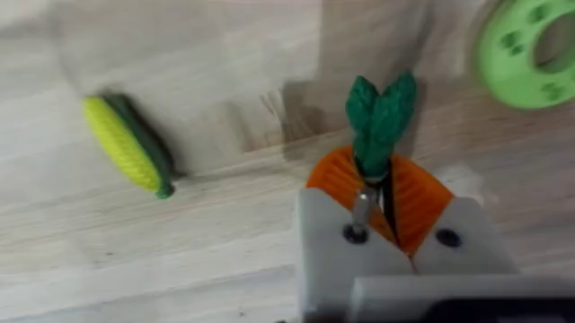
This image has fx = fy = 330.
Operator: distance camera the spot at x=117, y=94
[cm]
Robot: 25.0 cm
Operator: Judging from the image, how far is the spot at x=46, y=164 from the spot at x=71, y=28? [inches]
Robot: 4.8 in
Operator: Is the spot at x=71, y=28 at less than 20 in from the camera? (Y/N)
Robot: Y
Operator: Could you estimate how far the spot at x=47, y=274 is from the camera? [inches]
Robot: 12.7 in
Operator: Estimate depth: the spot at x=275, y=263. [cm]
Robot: 31.0 cm
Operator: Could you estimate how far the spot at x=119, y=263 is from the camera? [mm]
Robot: 317 mm
